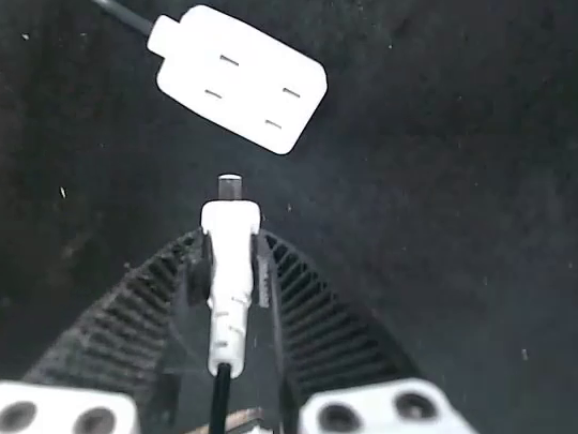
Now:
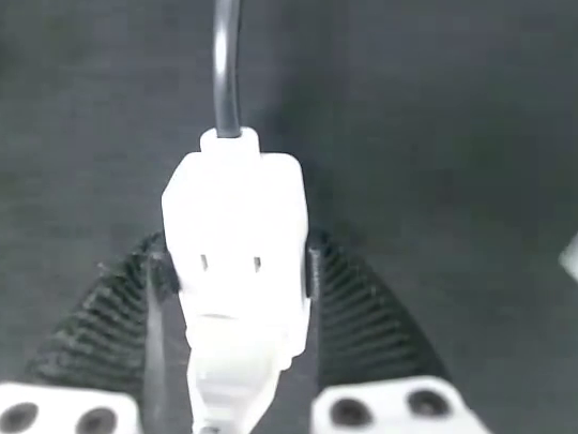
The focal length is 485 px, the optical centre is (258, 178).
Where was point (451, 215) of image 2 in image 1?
out of view
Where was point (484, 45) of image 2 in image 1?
out of view
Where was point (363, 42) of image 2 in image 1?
out of view
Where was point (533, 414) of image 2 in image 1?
out of view
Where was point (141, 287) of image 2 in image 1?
on the gripper
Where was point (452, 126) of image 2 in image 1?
out of view
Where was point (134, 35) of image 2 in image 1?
out of view
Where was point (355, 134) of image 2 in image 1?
out of view
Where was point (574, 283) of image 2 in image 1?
out of view
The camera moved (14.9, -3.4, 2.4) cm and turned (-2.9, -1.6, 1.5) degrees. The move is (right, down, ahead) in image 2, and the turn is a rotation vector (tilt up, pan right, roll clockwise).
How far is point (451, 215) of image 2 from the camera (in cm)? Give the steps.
In image 1: out of view, so can't triangulate
Estimated depth ≈ 14.1 cm
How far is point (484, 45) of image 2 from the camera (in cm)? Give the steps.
In image 1: out of view, so can't triangulate
Estimated depth ≈ 11.7 cm
